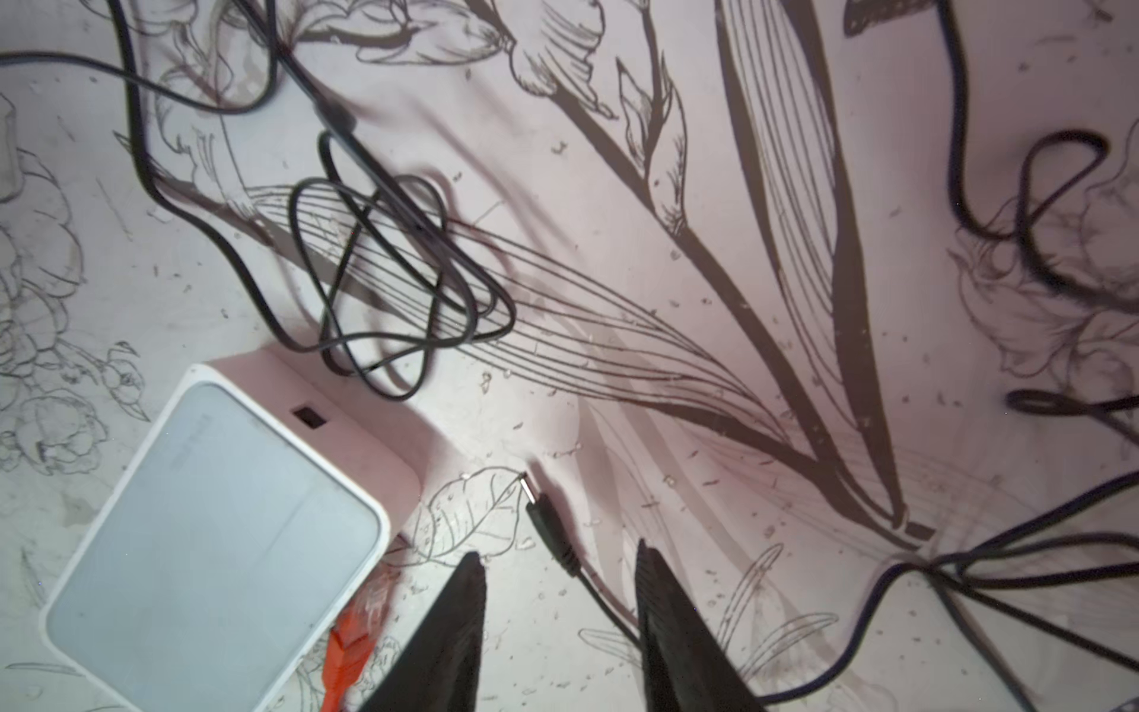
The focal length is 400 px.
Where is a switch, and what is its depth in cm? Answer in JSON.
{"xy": [209, 542], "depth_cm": 11.3}
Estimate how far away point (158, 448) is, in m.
0.110
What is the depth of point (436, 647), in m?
0.066
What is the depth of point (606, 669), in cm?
13.8
